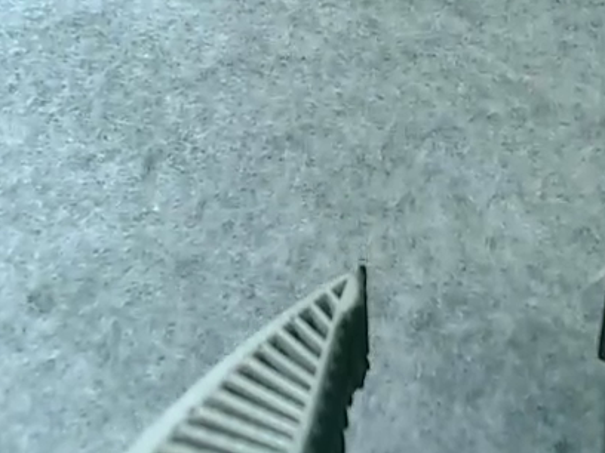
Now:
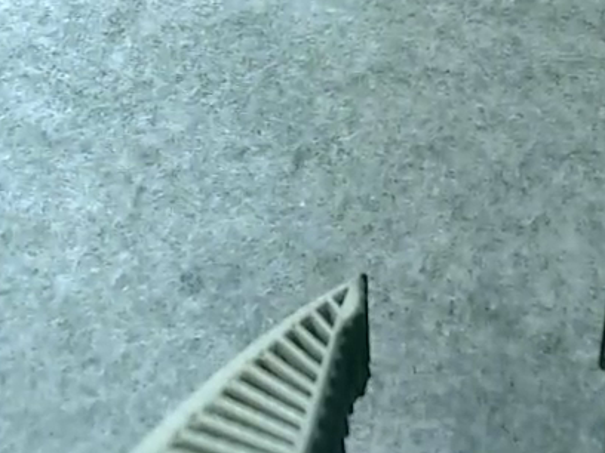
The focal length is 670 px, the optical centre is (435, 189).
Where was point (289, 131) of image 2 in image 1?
[138, 133]
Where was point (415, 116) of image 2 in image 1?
[271, 106]
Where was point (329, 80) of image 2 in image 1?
[178, 77]
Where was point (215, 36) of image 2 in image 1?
[50, 40]
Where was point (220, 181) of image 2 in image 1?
[65, 193]
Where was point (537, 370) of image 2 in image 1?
[411, 349]
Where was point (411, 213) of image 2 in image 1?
[272, 206]
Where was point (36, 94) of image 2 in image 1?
out of view
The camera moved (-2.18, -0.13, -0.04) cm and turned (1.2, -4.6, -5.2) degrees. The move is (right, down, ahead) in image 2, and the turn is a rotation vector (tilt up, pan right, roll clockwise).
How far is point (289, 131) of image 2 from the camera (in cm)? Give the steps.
Match in image 1: (138, 133)
Lens distortion: small
Corrected for the turn = (138, 133) rotated by (-1.2, 4.6, 5.2) degrees = (206, 125)
Shift in x = 206 - 289 = -83 px
Pixels from centre = 206 - 435 = -229 px
Depth = (focal length * move right - pixels from centre * move ahead) / shift = (670 * (-2.18) - (-229) * (-0.04)) / (-83) = (-1460.6 - 9.16) / (-83) = -1469.76 / (-83) = 17.7 cm
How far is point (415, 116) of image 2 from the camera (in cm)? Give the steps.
Match in image 1: (271, 106)
Lens distortion: small
Corrected for the turn = (271, 106) rotated by (-1.2, 4.6, 5.2) degrees = (335, 110)
Shift in x = 335 - 415 = -80 px
Pixels from centre = 335 - 435 = -100 px
Depth = (focal length * move right - pixels from centre * move ahead) / shift = (670 * (-2.18) - (-100) * (-0.04)) / (-80) = (-1460.6 - 4) / (-80) = -1464.6 / (-80) = 18.3 cm
